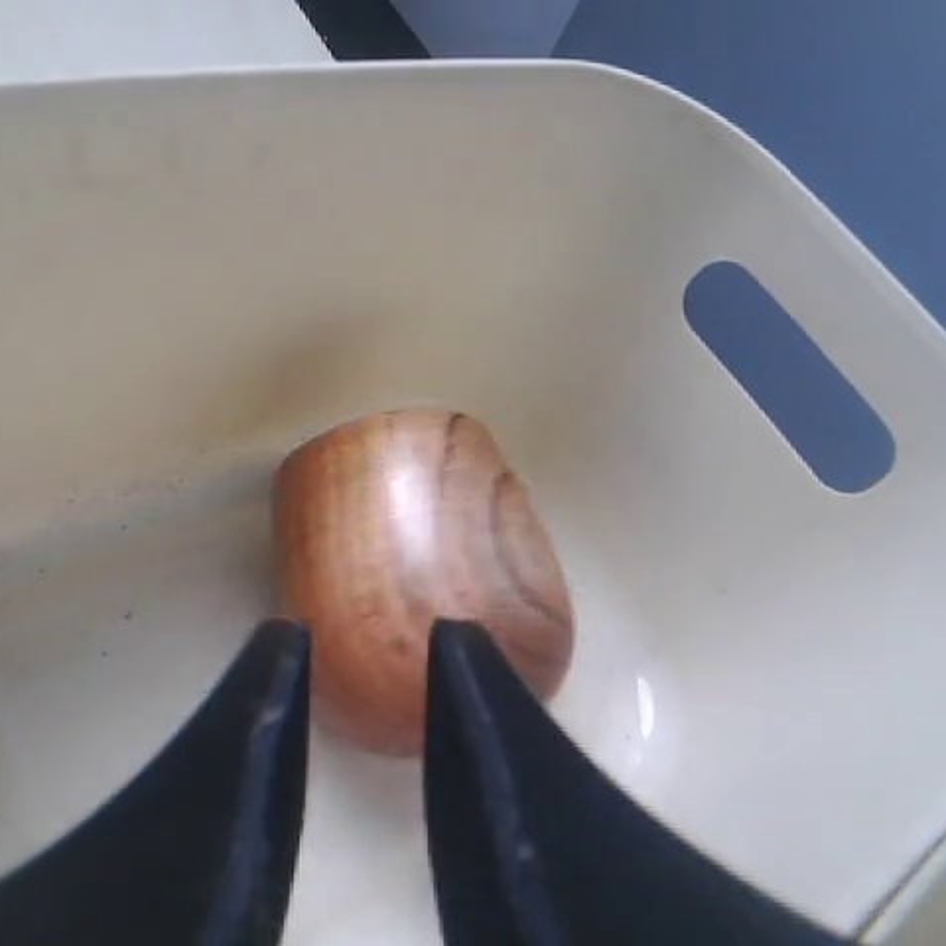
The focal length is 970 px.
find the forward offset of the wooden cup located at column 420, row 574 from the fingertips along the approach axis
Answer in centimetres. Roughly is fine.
13 cm

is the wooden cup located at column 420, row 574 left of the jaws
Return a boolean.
false

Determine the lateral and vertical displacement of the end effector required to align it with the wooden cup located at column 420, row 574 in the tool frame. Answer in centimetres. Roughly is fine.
1 cm to the right / 5 cm down

